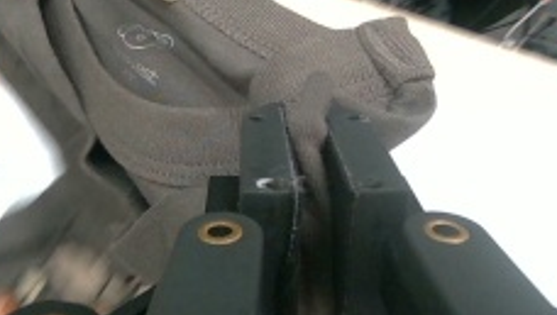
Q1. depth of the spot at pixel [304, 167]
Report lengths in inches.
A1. 3.8

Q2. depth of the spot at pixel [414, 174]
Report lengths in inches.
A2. 11.4

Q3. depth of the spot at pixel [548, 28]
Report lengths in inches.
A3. 54.8

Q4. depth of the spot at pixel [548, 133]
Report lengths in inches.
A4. 12.2

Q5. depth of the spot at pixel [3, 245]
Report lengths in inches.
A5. 11.0

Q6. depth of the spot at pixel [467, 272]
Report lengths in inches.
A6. 2.5

